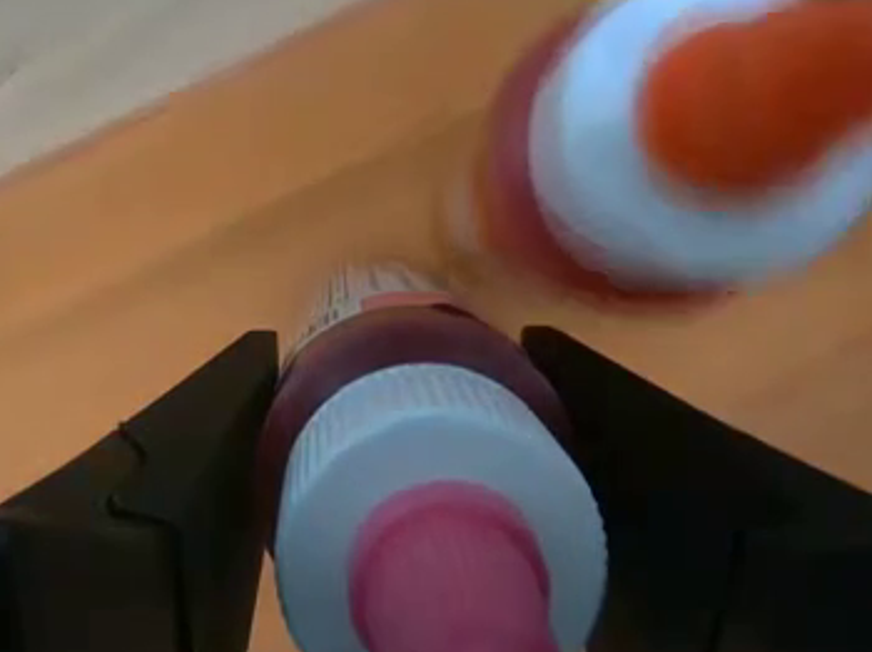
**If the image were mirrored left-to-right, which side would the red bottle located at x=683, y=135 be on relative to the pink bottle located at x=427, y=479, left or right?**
Left

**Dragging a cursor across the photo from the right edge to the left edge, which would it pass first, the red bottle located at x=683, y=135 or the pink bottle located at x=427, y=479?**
The red bottle

